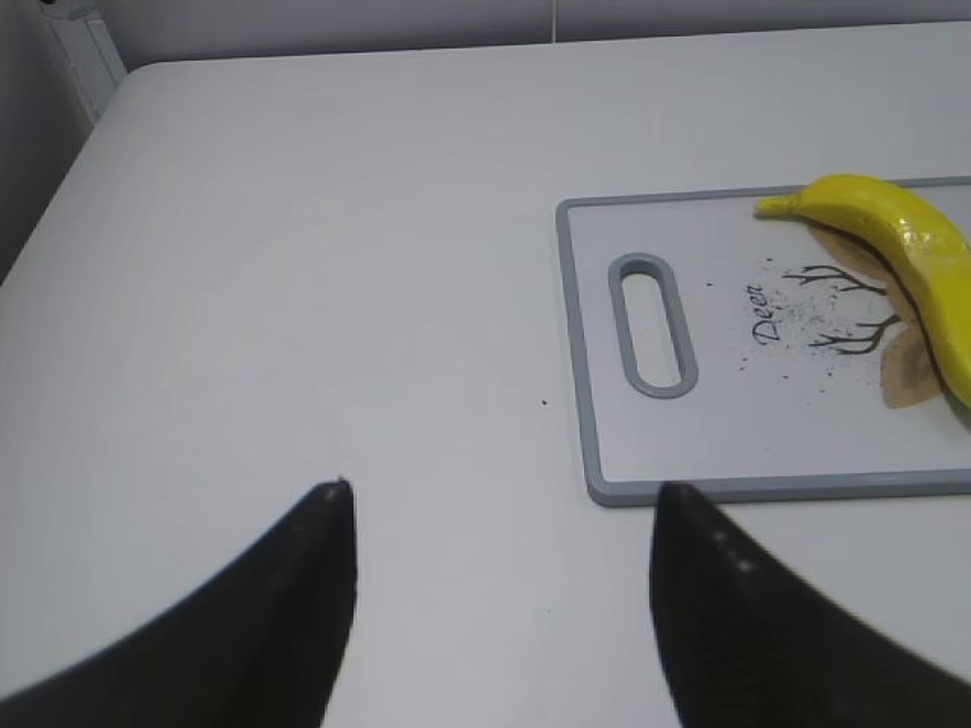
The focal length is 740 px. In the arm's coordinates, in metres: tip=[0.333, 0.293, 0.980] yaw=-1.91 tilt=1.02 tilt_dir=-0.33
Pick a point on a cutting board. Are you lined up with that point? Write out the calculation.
Cutting board: pixel (766, 372)
Where the gripper would land if it went straight down: below the picture
Error right in the picture ≈ 0.144 m
Error up in the picture ≈ 0.190 m
Picture right, in the arm's axes = (cos(yaw), sin(yaw)) = (cos(-1.91), sin(-1.91)) = (-0.333, -0.943)
Picture up, in the arm's axes = (-sin(yaw), cos(yaw)) = (0.943, -0.333)
Move = error right × picture right + error up × picture up = 0.144 × (-0.333, -0.943) + 0.190 × (0.943, -0.333) = (0.131, -0.199) m
New position = tip + move = (0.333, 0.293) + (0.131, -0.199) = (0.464, 0.094) m
Distance to move = √(0.131² + (-0.199)²) = 0.238 m
Lined up (within 0.02 m)? 0.238 ≥ 0.02, so no
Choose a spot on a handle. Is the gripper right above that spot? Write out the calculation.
Handle: pixel (631, 264)
Where the gripper would land if it went straight down: below the picture
Error right in the picture ≈ 0.082 m
Error up in the picture ≈ 0.276 m
Picture right, in the arm's axes = (cos(yaw), sin(yaw)) = (cos(-1.91), sin(-1.91)) = (-0.333, -0.943)
Picture up, in the arm's axes = (-sin(yaw), cos(yaw)) = (0.943, -0.333)
Move = error right × picture right + error up × picture up = 0.082 × (-0.333, -0.943) + 0.276 × (0.943, -0.333) = (0.233, -0.169) m
New position = tip + move = (0.333, 0.293) + (0.233, -0.169) = (0.566, 0.124) m
Distance to move = √(0.233² + (-0.169)²) = 0.288 m
Lined up (within 0.02 m)? 0.288 ≥ 0.02, so no
